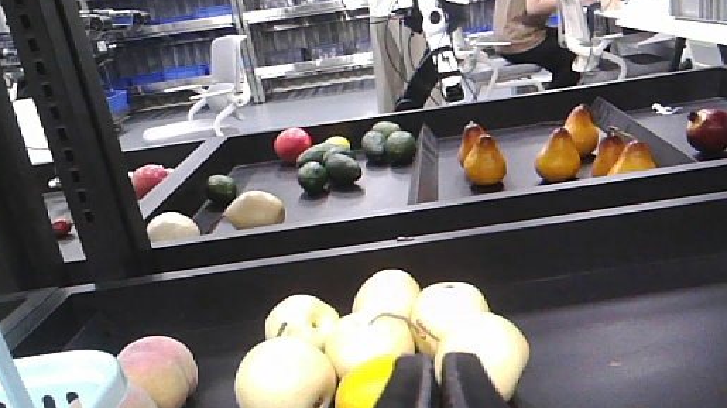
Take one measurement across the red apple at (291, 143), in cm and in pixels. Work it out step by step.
Real size ≈ 7.8 cm
Edges: (279, 156), (304, 131)
Size in the image = √((304 - 279)² + (156 - 131)²) = 35 px
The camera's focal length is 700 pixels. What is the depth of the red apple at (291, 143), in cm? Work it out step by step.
Depth = focal length × real size / size in the image = 700 × 7.8 / 35 = 156.0 cm
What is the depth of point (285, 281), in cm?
83.7
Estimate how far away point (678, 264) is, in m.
0.841
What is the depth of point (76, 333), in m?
0.819
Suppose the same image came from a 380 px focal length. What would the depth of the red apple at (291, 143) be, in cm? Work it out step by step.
Depth = focal length × real size / size in the image = 380 × 7.8 / 35 = 84.7 cm
